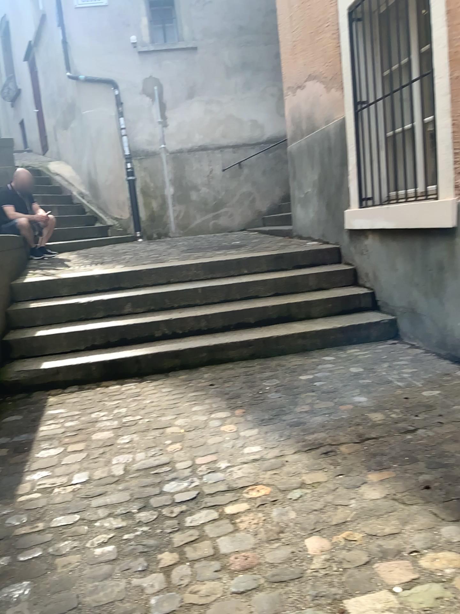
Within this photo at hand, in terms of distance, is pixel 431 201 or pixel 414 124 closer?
pixel 431 201

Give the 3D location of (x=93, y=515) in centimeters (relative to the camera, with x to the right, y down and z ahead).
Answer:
(-46, 73, 173)

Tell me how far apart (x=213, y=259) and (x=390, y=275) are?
1.55 meters

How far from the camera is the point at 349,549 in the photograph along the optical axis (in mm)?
1425

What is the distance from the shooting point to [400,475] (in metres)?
1.79

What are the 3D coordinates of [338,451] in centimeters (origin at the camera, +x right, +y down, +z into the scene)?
(43, 59, 202)

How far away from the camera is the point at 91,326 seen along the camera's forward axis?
364 centimetres

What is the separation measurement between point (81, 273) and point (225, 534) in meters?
3.13

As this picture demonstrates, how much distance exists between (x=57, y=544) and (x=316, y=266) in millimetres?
3148

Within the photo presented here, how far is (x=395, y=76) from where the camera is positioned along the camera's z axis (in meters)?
3.56

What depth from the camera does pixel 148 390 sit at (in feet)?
9.73

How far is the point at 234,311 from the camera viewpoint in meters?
3.82

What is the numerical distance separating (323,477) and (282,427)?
50 centimetres

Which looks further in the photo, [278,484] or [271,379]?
[271,379]

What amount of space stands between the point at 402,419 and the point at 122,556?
1333 mm

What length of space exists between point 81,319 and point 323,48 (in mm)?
2821

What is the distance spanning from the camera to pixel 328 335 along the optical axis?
3656 millimetres

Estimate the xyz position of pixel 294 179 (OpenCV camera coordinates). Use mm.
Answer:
(621, -1135, 4840)

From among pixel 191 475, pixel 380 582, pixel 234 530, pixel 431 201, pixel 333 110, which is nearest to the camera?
pixel 380 582

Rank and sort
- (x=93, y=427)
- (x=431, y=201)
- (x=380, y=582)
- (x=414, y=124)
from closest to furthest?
(x=380, y=582) → (x=93, y=427) → (x=431, y=201) → (x=414, y=124)

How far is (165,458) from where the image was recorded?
212 cm

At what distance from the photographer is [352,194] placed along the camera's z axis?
13.2 ft

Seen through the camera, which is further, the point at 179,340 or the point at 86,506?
the point at 179,340
